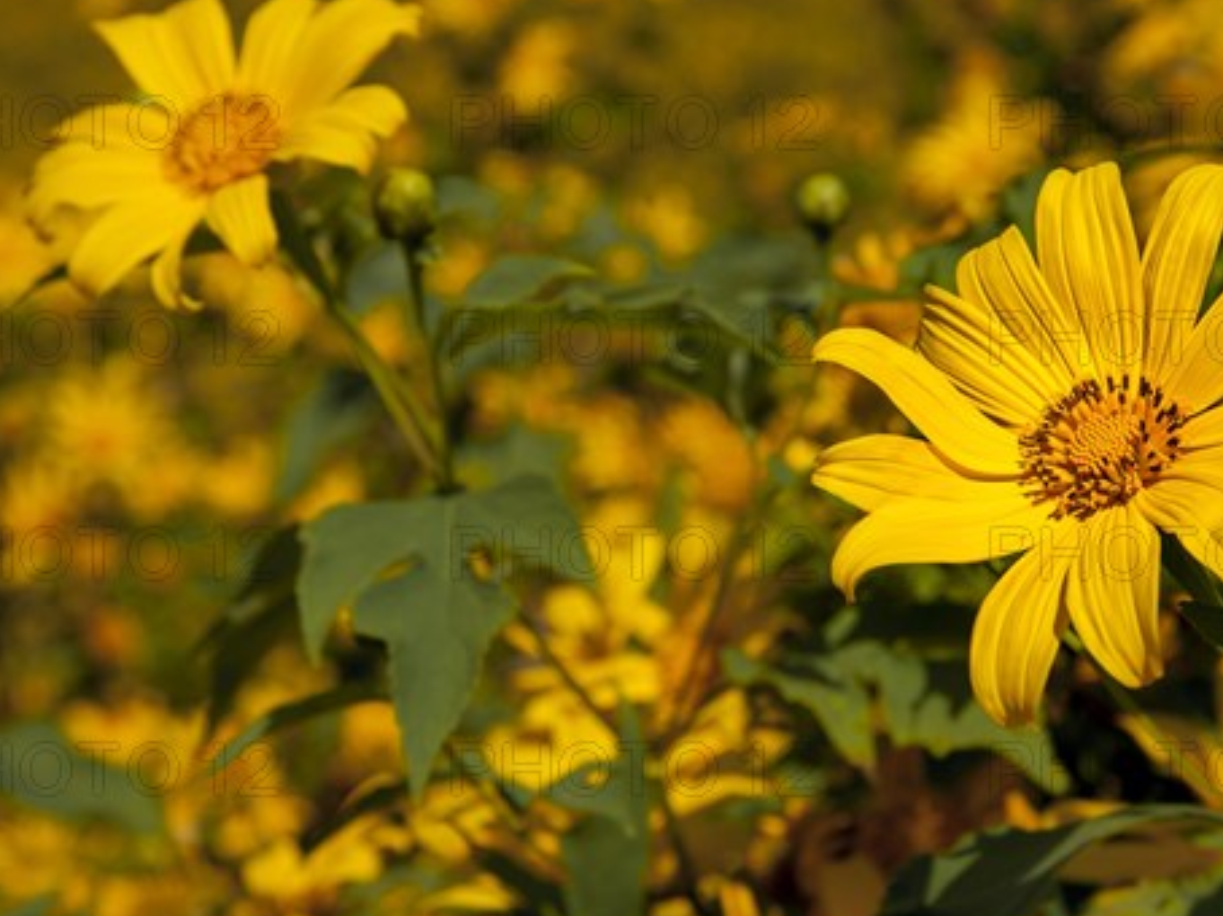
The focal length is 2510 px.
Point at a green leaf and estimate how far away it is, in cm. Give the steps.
Position in the image: (432, 591)
Endpoints: (316, 656), (537, 478)
Apparent size = √((537 − 316)² + (656 − 478)²) = 284 px
Actual size ≈ 5.3 cm
Distance = focal length × actual size ÷ apparent size = 2510 × 5.3 ÷ 284 = 46.8 cm
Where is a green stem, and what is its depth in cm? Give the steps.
Position in the image: (429, 367)
Endpoints: (408, 243), (451, 488)
Apparent size = √((451 − 408)² + (488 − 243)²) = 249 px
Actual size ≈ 5.1 cm
Distance = focal length × actual size ÷ apparent size = 2510 × 5.1 ÷ 249 = 51.4 cm
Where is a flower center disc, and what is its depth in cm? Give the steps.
Position in the image: (1100, 445)
Endpoints: (1025, 488), (1175, 405)
Apparent size = √((1175 − 1025)² + (488 − 405)²) = 171 px
Actual size ≈ 3.0 cm
Distance = focal length × actual size ÷ apparent size = 2510 × 3.0 ÷ 171 = 44.0 cm
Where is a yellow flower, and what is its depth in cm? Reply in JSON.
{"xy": [1105, 424], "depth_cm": 43.0}
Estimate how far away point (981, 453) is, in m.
0.442
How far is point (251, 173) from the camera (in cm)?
50.3
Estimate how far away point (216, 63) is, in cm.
54.8
